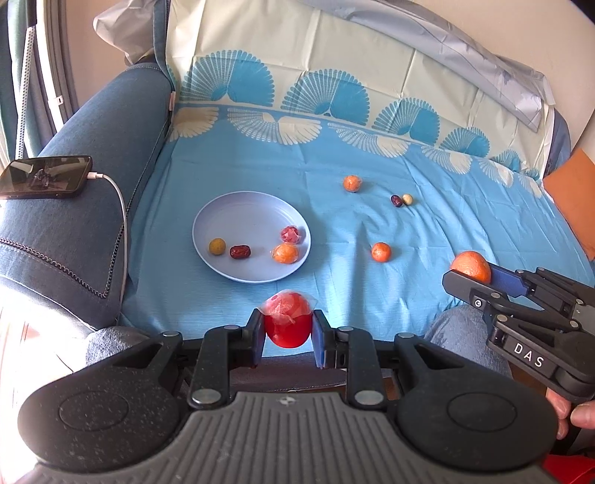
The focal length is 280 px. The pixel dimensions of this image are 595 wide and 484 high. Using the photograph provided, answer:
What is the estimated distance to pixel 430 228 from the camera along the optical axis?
0.573 metres

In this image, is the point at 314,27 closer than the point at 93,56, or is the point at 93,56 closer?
the point at 314,27

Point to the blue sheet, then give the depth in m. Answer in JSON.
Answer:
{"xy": [260, 164], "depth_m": 0.598}

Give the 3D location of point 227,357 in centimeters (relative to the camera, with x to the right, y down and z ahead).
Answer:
(-1.9, 3.4, 8.0)

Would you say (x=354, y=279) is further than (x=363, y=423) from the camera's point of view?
Yes

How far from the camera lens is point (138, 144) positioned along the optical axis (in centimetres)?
43.5

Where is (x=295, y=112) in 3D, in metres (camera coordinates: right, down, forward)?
(0.018, -0.390, 0.727)

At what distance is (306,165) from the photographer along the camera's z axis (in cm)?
62.4

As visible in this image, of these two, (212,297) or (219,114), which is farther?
(219,114)

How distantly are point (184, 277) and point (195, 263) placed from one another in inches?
1.18

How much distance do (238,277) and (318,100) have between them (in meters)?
0.575

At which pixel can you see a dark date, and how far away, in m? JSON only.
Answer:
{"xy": [397, 200], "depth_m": 0.591}

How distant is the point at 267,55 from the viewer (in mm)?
600

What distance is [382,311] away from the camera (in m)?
0.421

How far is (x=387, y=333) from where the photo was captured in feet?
1.315

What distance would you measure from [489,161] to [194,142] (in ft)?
3.528

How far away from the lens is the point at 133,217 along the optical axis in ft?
1.398

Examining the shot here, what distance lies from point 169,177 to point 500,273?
1.807ft

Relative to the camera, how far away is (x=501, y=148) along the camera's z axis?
851 mm
